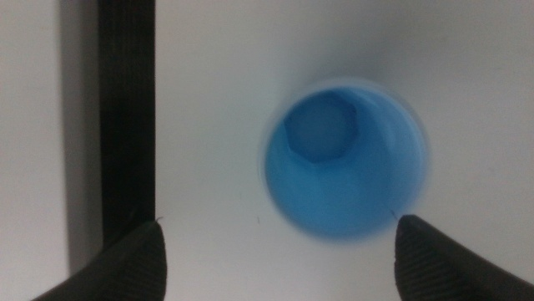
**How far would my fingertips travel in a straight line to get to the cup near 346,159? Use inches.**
About 4.6 inches.

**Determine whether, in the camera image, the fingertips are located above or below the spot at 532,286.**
Above.

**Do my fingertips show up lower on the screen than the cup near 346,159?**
Yes.

